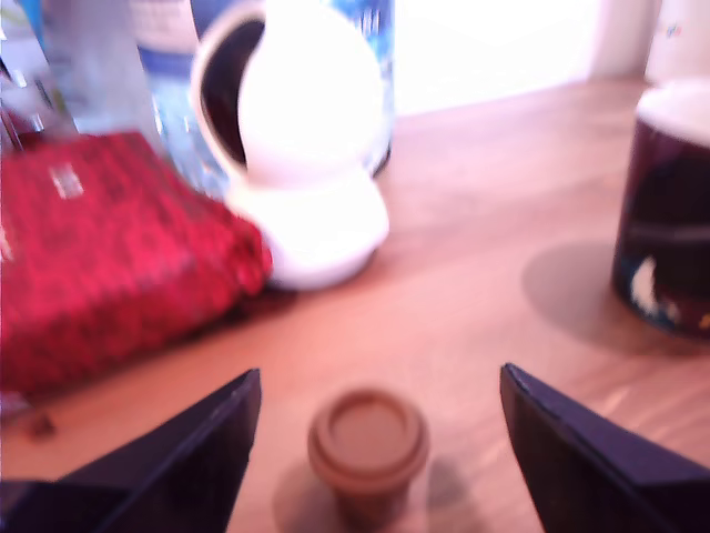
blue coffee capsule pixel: not in the image
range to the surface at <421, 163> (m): 0.347
